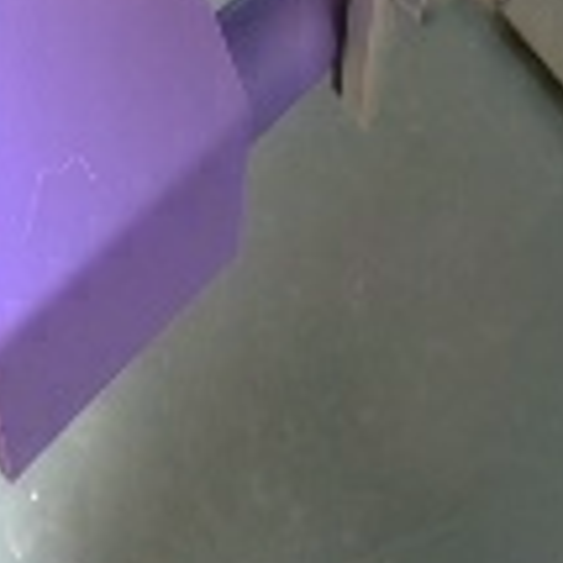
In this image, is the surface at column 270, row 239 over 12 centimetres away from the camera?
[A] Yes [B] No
A
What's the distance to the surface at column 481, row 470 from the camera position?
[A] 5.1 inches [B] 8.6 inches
B
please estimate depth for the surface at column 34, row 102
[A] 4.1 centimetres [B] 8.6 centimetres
B
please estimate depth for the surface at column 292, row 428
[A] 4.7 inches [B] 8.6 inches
B
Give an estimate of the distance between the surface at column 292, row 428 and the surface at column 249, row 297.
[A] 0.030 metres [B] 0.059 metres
A
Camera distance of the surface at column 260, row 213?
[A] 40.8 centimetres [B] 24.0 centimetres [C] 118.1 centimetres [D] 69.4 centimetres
B
